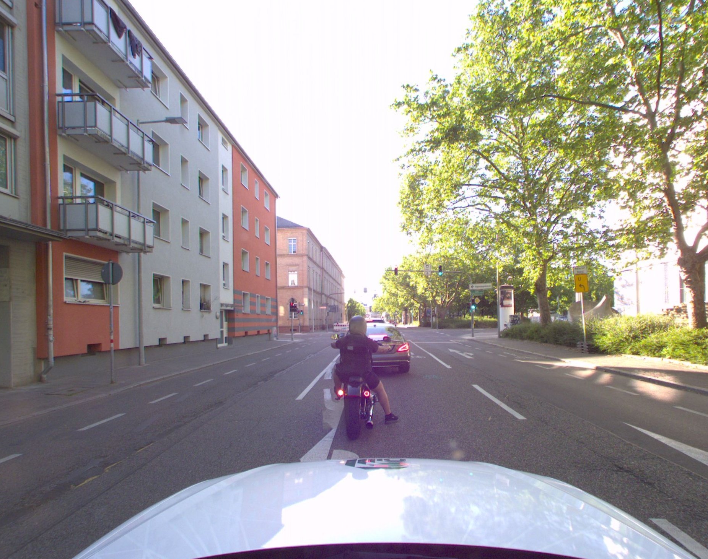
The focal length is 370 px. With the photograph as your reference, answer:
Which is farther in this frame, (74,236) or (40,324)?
(74,236)

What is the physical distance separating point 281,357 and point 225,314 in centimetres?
760

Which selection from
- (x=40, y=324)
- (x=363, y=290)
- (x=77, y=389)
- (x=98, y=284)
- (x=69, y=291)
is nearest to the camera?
(x=77, y=389)

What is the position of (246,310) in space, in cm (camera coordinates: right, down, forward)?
(-718, 215, 2520)

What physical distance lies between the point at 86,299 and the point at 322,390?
8575 millimetres

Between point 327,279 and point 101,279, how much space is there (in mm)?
54214

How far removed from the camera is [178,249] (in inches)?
660

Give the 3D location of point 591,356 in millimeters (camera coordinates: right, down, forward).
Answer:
(8627, 2768, 12847)

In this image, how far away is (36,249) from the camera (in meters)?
10.00

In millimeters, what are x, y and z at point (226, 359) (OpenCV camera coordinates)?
(-5337, 3367, 15641)

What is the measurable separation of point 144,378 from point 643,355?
1557 centimetres

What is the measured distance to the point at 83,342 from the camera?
11.1 m

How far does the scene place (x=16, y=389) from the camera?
352 inches

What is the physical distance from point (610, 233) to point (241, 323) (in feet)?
68.2

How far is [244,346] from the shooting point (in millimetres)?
22292

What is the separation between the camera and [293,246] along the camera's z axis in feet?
164

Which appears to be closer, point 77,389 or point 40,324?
point 77,389

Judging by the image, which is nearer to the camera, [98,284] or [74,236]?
[74,236]

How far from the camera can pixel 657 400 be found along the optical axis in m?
6.41

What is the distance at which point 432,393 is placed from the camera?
732 centimetres

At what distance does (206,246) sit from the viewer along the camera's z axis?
19789mm

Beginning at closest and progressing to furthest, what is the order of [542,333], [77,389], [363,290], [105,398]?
[105,398], [77,389], [542,333], [363,290]

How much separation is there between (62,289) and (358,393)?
33.1 feet
